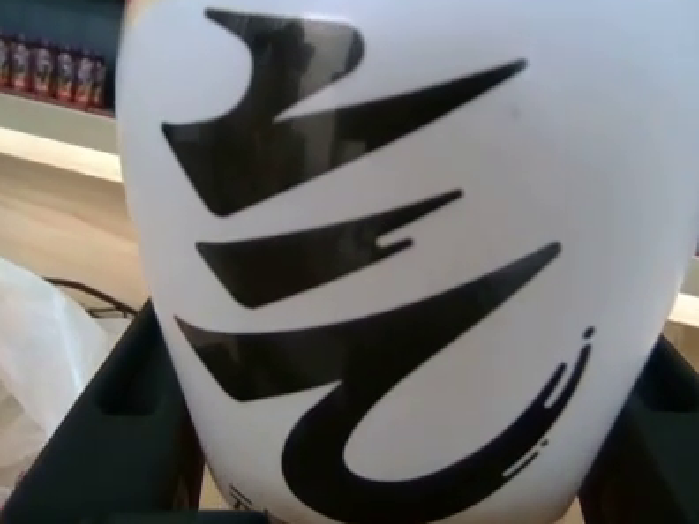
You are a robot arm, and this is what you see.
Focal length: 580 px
Prompt: i need the depth for the spot at (48, 6)
A rough figure will do. Write numbers in words.
Response: one hundred eighty-one centimetres

Prompt: Find out if the spot at (163, 406) is farther than 5 centimetres from the camera
Response: yes

Prompt: Which lies at a shorter distance from the camera: the spot at (629, 330) or the spot at (4, 473)?
Response: the spot at (629, 330)

Prompt: What is the distance between the camera and the spot at (558, 445)? A rough figure will do. Write numbers in words.
Response: seven centimetres

Prompt: What is the distance between the camera and the spot at (519, 408)? A rough figure will do. Write numbers in words.
Response: seven centimetres

Prompt: How far is it from the spot at (558, 445) over to the spot at (519, 408)? A rough figure will do. Write numbers in words.
Response: one centimetre

Prompt: Depth reading at the spot at (371, 433)? A rough figure will do. Write numbers in words.
Response: seven centimetres

